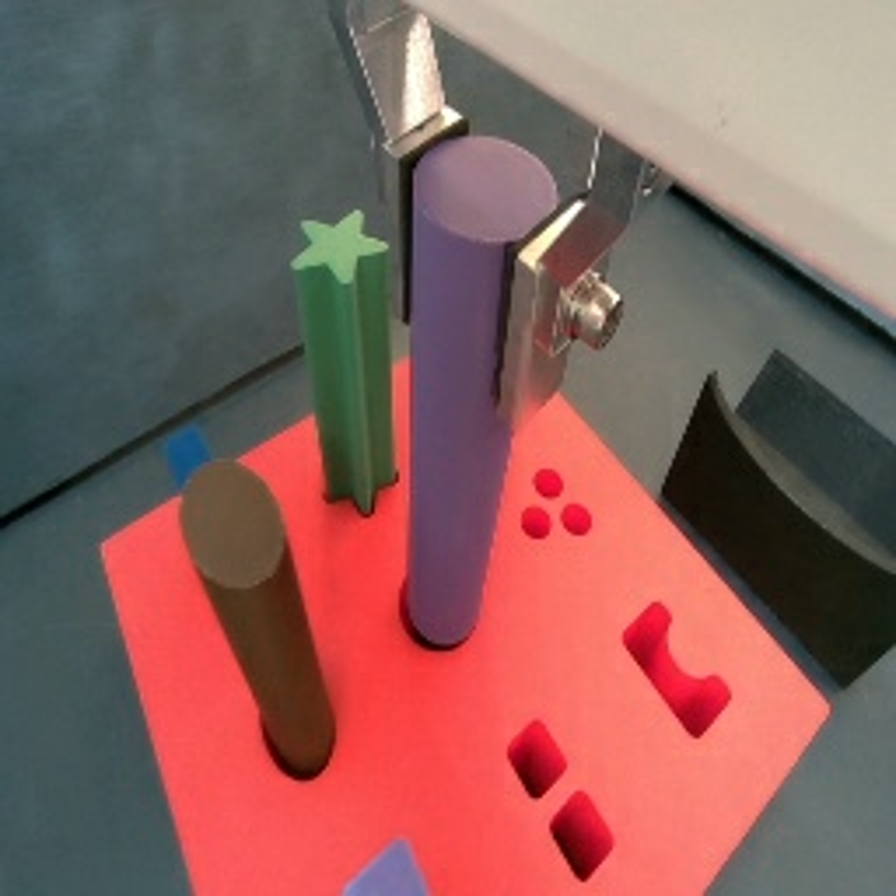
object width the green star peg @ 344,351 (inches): 1.3
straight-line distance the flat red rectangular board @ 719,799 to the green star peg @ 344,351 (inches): 7.5
